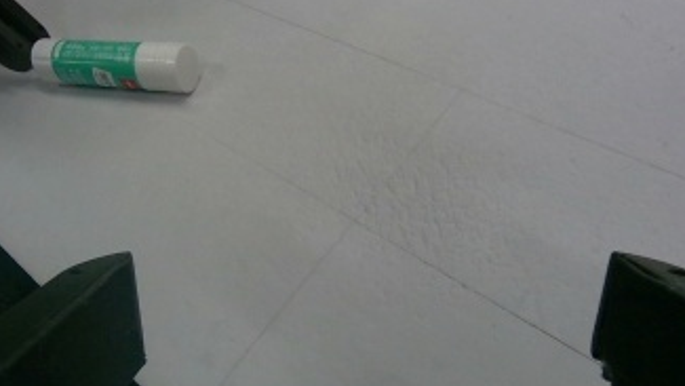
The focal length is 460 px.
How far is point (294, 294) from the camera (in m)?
0.194
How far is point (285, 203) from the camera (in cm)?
21.6
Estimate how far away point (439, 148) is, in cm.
21.8
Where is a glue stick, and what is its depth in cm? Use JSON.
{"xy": [125, 66], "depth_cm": 25.1}
